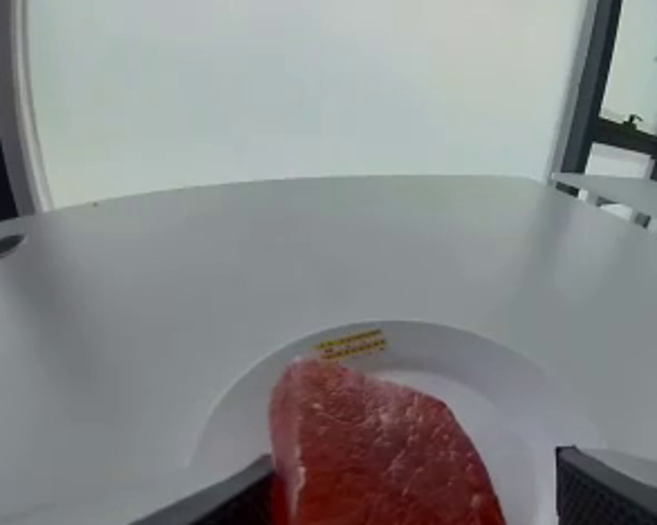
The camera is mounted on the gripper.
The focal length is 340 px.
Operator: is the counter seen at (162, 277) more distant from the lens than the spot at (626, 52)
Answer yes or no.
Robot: No.
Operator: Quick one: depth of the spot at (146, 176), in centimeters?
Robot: 75 centimeters.
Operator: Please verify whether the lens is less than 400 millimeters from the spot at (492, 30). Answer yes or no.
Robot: No.
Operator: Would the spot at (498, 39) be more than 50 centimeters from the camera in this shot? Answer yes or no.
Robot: Yes.
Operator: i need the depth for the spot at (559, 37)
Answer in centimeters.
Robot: 87 centimeters.
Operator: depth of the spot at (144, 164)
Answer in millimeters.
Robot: 735 millimeters.
